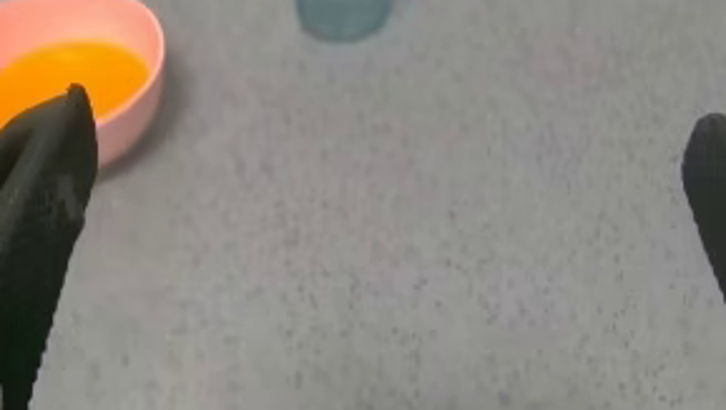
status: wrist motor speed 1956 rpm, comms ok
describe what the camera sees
Two dark gripper fingers frame a speckled grey surface, with a bowl of orange contents at the upper left and part of a bluish object at the top edge.
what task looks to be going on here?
Possibly tabletop handling of containers
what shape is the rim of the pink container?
Its rim looks round.
How far does the camera sit from the spot at <707, 338>, in cm? Format: JSON
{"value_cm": 47.3}
Depth estimate for the worktop at <579, 232>, please. [cm] Format: JSON
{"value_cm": 51.7}
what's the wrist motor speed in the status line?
The wrist motor speed is 1956 rpm.
I'd like to know which is nearer the camera: the spot at <649, 277> or the spot at <277, 54>. Format: JSON
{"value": "spot at <649, 277>"}
